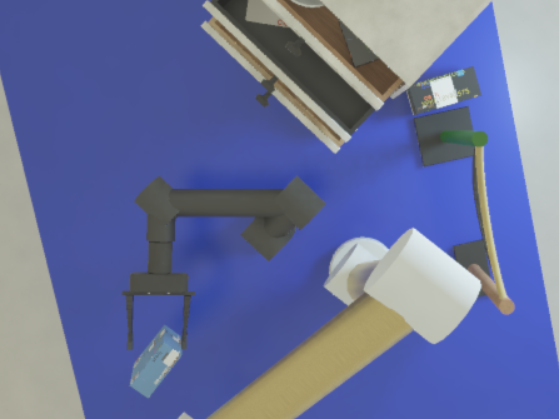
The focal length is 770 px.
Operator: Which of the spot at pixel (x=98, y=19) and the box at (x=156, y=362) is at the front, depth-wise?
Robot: The box at (x=156, y=362)
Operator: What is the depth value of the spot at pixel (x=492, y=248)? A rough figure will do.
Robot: Approx. 1.3 meters
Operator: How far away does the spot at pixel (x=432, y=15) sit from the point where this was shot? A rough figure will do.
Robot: Approx. 1.1 meters
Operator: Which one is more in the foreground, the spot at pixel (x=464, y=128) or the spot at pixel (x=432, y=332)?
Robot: The spot at pixel (x=432, y=332)
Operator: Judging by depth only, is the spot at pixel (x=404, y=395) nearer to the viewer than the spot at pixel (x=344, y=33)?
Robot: No
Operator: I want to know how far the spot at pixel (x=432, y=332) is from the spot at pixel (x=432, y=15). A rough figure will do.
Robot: Approx. 0.5 meters
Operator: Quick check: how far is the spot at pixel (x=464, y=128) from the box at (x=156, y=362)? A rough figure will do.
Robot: Approx. 0.8 meters
